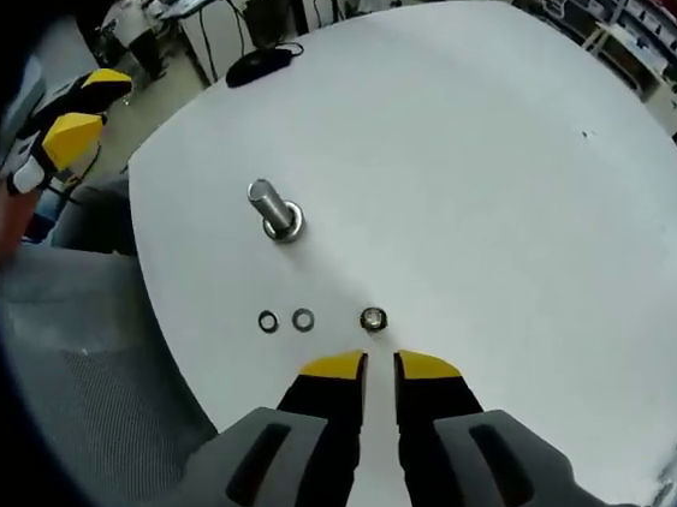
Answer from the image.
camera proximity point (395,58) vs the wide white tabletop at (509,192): the wide white tabletop at (509,192)
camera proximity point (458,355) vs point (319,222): point (458,355)
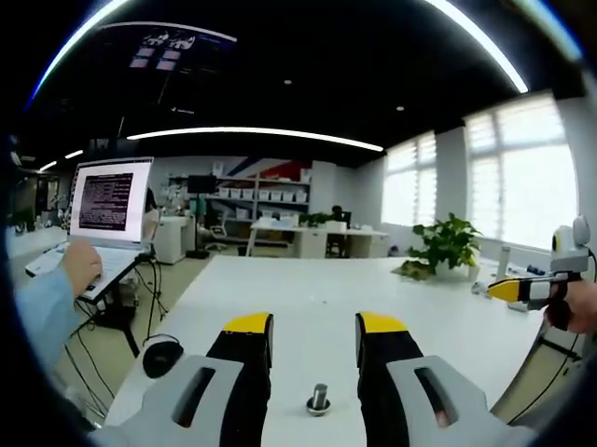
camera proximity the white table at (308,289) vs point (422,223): the white table at (308,289)
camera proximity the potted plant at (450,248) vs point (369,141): the potted plant at (450,248)
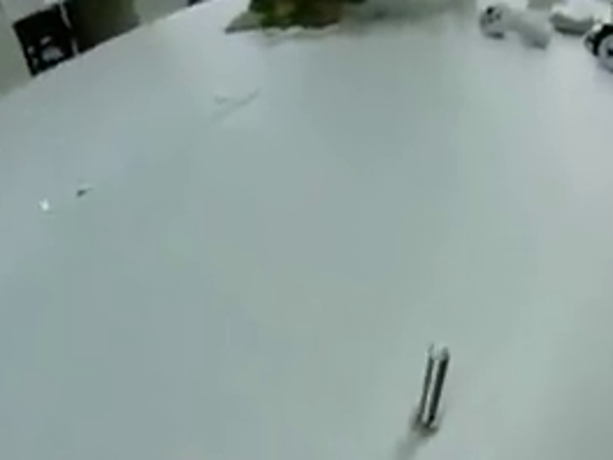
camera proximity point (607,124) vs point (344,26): point (607,124)
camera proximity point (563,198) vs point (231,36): point (563,198)
